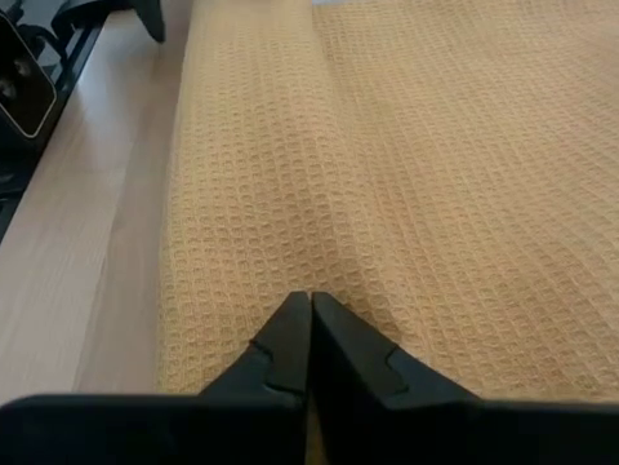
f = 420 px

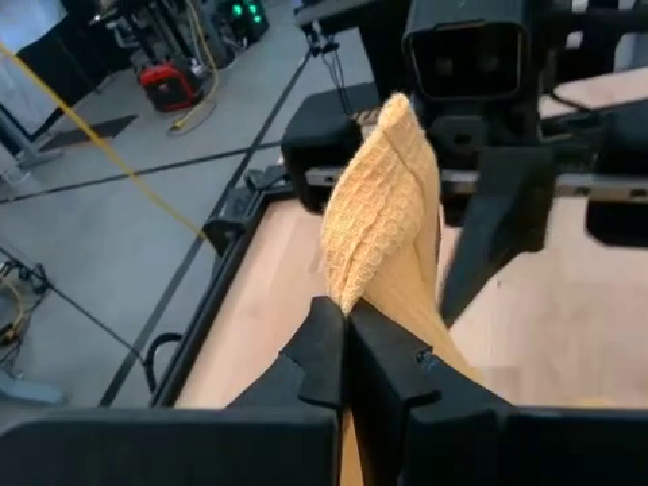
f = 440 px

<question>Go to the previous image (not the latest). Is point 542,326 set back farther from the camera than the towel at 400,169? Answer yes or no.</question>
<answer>no</answer>
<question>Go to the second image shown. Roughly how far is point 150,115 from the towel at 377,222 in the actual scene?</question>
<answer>Straight-line distance, point 150,115 to the towel at 377,222: 4584 mm.</answer>
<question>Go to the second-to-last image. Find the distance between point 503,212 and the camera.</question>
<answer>The camera is separated from point 503,212 by 139 mm.</answer>
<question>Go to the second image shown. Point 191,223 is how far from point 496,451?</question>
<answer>The real-world distance between point 496,451 and point 191,223 is approximately 2436 mm.</answer>
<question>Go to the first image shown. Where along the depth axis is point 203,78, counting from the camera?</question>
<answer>In camera coordinates, point 203,78 has a depth of 172 mm.</answer>
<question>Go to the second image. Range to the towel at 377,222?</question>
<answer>The depth of the towel at 377,222 is 105 mm.</answer>
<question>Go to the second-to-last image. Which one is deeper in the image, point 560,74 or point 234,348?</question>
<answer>Given point 234,348 and point 560,74, the farther one from the lens is point 560,74.</answer>
